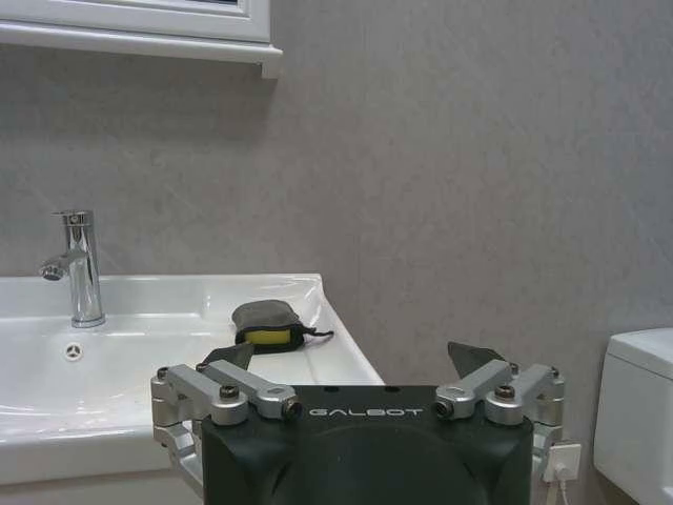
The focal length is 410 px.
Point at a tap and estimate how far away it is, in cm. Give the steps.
Location: (78, 262)
Edge pixels: (62, 212), (75, 327)
Apparent size = sqrt((75 - 62)**2 + (327 - 212)**2) = 116 px
True size ~ 19.3 cm
Distance = focal length * true size / apparent size = 410 * 19.3 / 116 = 68.2 cm
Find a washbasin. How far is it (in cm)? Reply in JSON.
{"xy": [76, 415], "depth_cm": 61.1}
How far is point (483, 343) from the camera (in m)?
0.906
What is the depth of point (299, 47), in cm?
75.7
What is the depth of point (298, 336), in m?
0.596
